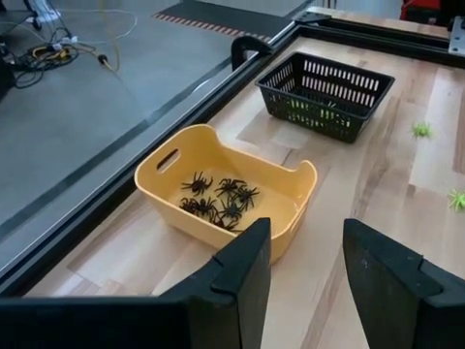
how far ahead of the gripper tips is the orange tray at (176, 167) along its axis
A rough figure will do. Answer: 9in
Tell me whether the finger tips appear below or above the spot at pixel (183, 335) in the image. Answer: above
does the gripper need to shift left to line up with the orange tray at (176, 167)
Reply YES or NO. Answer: YES
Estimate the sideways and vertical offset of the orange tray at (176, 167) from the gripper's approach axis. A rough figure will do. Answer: left: 5in, down: 2in
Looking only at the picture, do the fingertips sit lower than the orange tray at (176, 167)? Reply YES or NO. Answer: YES
